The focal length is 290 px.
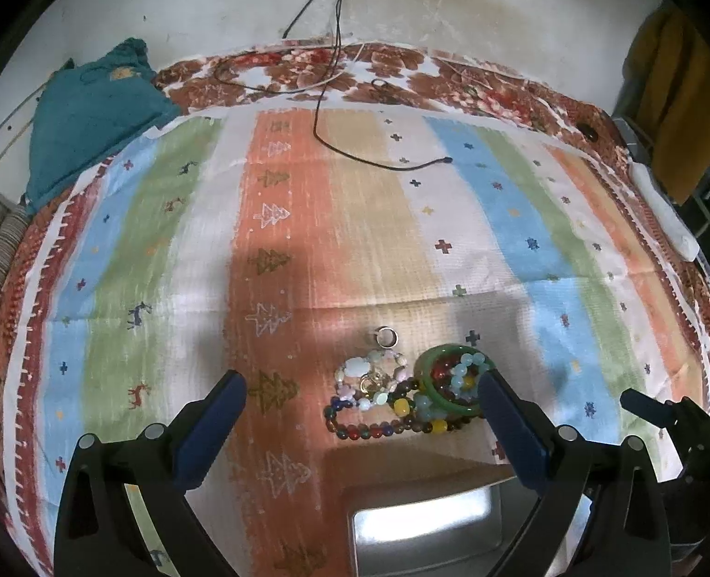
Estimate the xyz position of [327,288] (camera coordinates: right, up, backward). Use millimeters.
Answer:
(-26, 0, -268)

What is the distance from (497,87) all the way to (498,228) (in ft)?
1.990

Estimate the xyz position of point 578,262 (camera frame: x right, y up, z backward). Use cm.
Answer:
(33.2, 4.1, -32.8)

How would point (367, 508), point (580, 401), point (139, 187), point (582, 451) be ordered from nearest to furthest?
point (582, 451) < point (367, 508) < point (580, 401) < point (139, 187)

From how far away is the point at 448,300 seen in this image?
275mm

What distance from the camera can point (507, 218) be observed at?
1.143 ft

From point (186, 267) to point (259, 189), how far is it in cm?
13.5

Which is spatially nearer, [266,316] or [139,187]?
[266,316]

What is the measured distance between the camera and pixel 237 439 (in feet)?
0.612

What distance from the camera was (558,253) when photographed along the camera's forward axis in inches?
12.94

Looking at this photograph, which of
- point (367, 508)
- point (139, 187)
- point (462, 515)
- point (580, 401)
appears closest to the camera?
point (367, 508)

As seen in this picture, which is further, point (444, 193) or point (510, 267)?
point (444, 193)

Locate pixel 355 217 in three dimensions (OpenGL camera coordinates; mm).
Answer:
(0, 81, -319)

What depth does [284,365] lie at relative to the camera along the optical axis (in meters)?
0.226

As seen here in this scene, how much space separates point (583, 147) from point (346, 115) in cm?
75.9

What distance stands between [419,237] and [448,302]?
0.084 m

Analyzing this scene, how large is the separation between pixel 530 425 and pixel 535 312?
254 millimetres

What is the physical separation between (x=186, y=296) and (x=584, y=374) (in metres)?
0.445

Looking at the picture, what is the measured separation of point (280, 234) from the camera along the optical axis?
29.6cm

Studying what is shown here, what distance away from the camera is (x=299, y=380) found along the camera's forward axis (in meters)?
0.221

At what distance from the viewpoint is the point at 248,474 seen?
6.80 inches

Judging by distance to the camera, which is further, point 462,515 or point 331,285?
point 331,285

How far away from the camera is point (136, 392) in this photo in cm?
19.2
